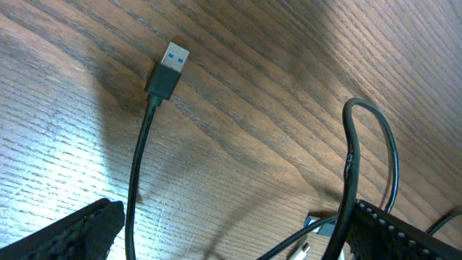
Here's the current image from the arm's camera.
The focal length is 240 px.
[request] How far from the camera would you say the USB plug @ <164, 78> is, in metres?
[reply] 0.128 m
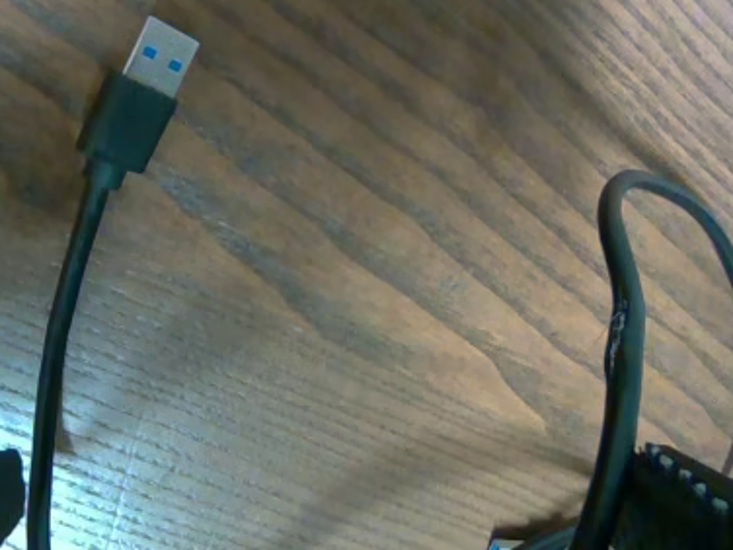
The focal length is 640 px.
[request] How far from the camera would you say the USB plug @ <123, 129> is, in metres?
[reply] 0.128 m
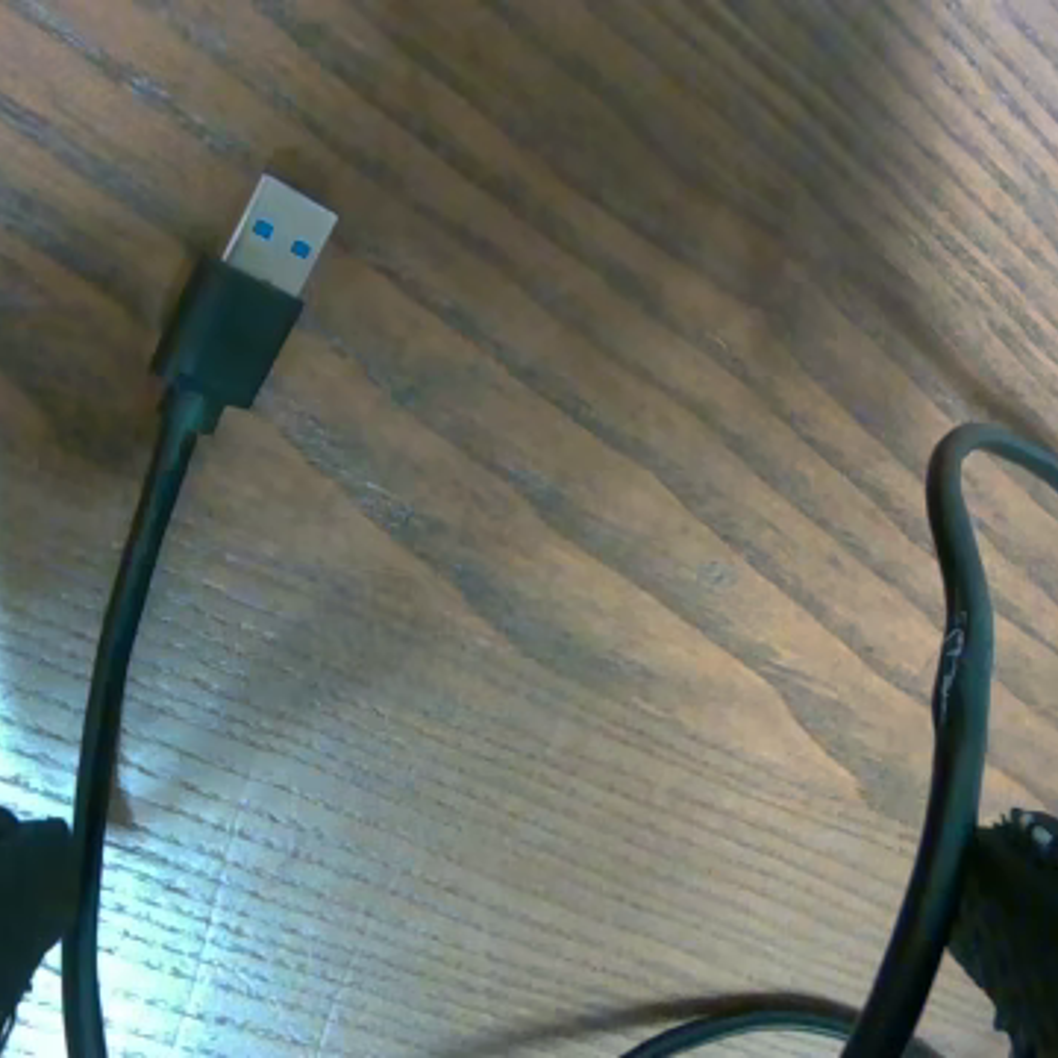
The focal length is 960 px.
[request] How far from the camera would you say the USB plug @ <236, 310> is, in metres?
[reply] 0.128 m
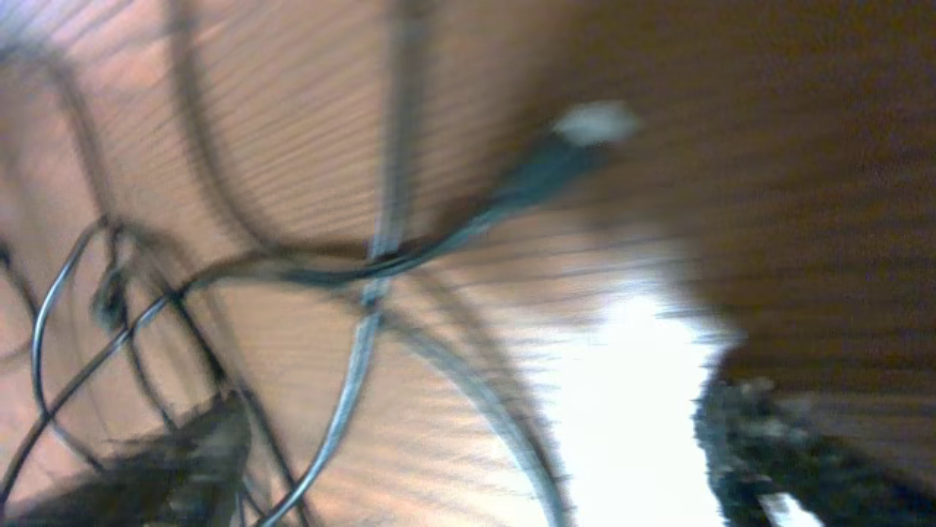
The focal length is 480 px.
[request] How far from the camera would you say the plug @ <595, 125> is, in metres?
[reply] 0.091 m
